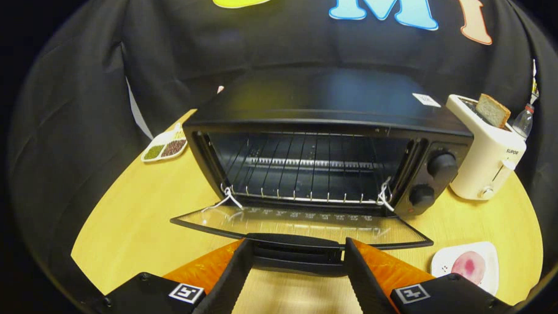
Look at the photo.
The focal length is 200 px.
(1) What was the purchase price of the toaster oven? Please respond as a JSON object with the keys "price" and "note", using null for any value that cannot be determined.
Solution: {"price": null, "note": "The purchase price cannot be determined from the photo."}
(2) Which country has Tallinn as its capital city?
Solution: Tallinn is the capital city of Estonia.
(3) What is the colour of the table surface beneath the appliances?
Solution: Light yellow-brown
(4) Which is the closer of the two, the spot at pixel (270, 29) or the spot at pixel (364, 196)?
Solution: The spot at pixel (364, 196)
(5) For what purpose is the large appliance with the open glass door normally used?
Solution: Baking, toasting or heating food
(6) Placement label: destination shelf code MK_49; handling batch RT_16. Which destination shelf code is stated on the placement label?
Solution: The destination shelf code stated on the label is MK_49.
